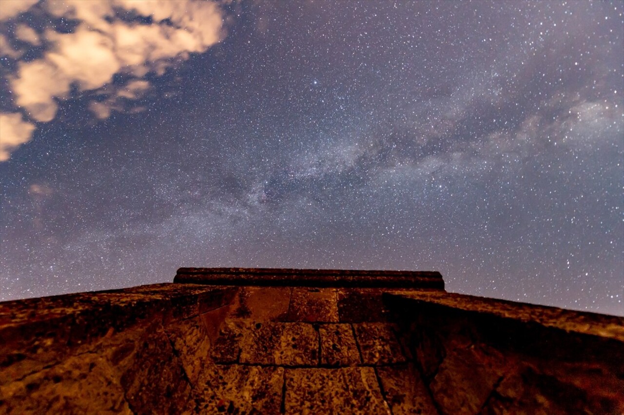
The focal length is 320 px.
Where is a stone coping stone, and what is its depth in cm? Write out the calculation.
Location: (310, 277)
Endpoints: (177, 275), (443, 281)
Size in the image = √((443 − 177)² + (281 − 275)²) = 266 px
Physical size ≈ 200.0 cm
Distance = focal length × physical size / size in the image = 320 × 200.0 / 266 = 240.6 cm
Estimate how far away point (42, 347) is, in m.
1.091
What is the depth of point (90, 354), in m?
1.204
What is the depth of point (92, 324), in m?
1.222
